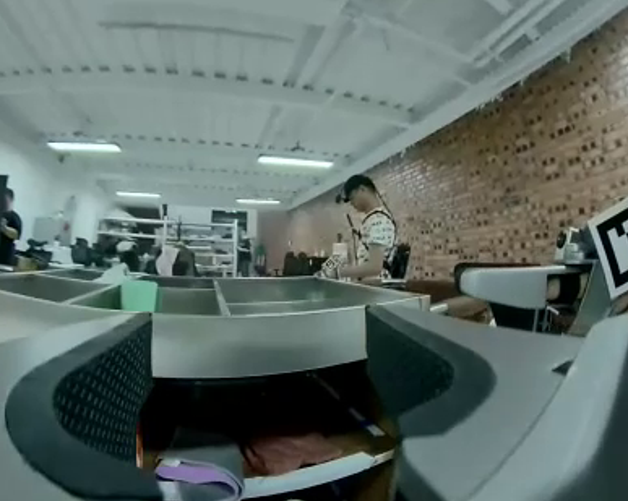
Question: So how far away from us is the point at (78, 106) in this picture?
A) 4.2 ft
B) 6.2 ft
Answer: B

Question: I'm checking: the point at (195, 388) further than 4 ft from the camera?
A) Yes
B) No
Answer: B

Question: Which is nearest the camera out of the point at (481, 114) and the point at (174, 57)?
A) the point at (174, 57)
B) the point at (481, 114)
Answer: A

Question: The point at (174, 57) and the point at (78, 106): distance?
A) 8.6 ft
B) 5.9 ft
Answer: B

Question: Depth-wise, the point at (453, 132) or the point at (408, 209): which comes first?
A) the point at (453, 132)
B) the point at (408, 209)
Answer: A

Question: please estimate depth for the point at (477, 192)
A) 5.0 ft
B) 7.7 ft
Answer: B

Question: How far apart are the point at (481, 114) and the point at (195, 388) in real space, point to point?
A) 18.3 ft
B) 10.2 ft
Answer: B

